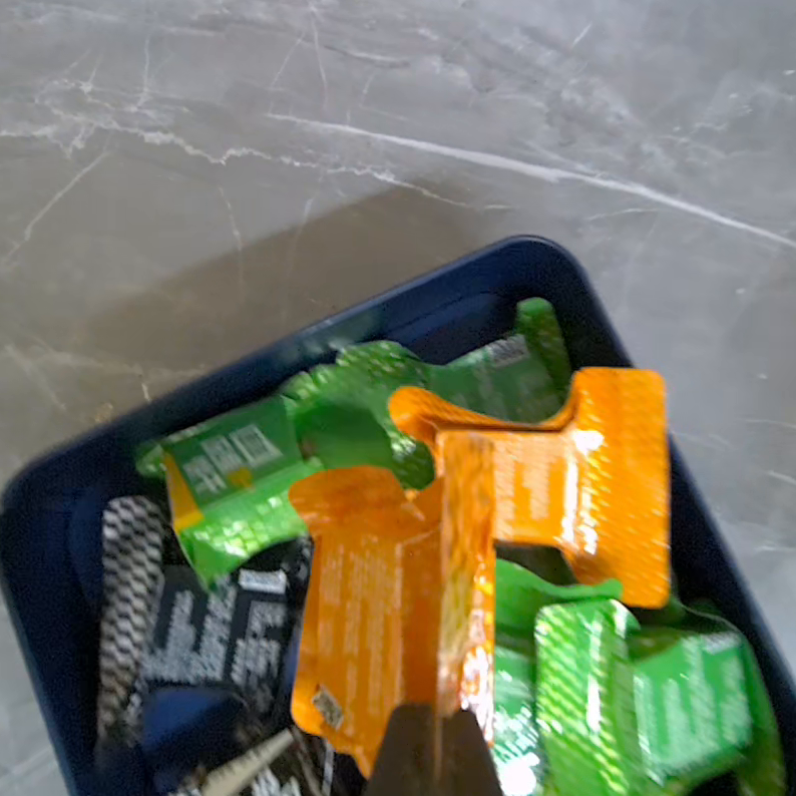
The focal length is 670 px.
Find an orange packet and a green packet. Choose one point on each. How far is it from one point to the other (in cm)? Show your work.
Orange packet: at (579, 468), depth ≈ 20.7 cm
Green packet: at (653, 706), depth ≈ 19.9 cm
Offset in the image plane ≈ 6.8 cm
Depth offset = 20.7 - 19.9 = 0.8 cm
Distance = sqrt(offset in the image plane^2 + depth offset^2) = sqrt(6.8^2 + 0.8^2) = 6.8 cm
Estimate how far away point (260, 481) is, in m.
0.212
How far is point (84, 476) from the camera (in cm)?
21.1
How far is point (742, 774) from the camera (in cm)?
21.2
